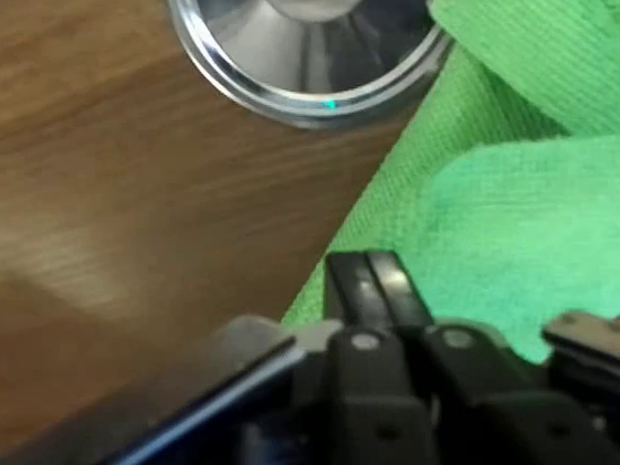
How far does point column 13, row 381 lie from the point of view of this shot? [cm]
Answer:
About 32.7cm.
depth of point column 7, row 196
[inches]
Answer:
About 11.9in.
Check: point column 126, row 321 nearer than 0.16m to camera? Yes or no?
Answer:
No.
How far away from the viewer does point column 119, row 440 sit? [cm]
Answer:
About 10.0cm.
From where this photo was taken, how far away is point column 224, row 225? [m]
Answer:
About 0.284m.
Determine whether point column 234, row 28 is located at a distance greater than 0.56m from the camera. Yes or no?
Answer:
No.
